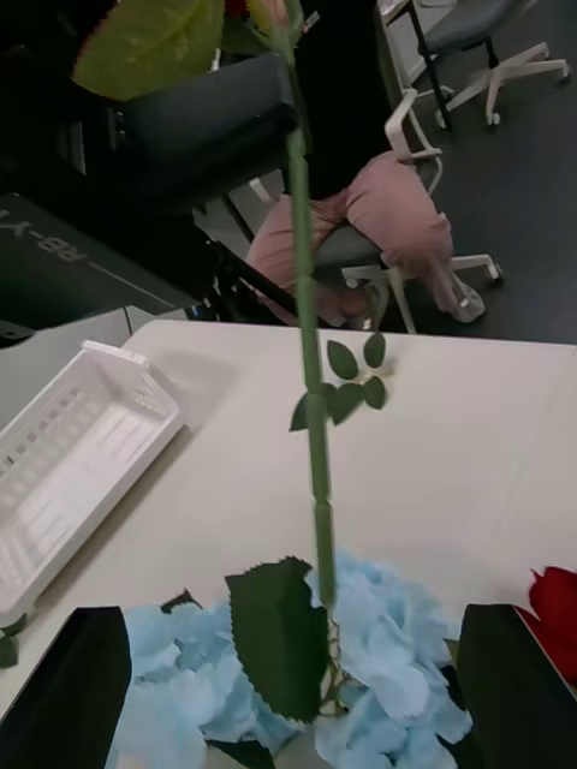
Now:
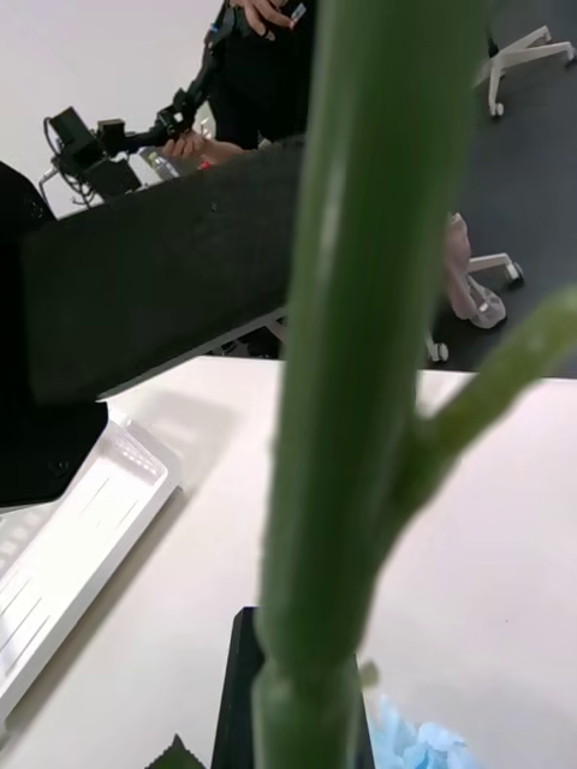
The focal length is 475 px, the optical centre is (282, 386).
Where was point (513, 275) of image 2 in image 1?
[494, 275]
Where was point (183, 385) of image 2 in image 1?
[189, 345]
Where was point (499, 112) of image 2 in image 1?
[495, 121]
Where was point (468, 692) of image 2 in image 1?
[403, 548]
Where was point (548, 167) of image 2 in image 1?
[535, 177]
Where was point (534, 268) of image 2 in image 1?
[514, 267]
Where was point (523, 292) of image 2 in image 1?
[502, 291]
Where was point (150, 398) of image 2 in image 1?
[159, 356]
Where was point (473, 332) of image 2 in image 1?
[452, 324]
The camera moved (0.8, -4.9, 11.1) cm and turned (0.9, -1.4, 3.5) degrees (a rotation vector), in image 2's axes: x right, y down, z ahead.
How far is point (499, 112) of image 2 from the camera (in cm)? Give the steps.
Match in image 1: (495, 121)
Lens distortion: small
Without the rotation = (495, 121) rotated by (-0.9, 1.4, -3.5) degrees = (491, 115)
Shift in x = 491 - 499 = -8 px, too small to triangulate
Estimated depth: about 226.7 cm
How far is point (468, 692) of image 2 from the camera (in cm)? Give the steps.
Match in image 1: (403, 548)
Lens distortion: too large to triangulate
Estimated depth: about 28.2 cm
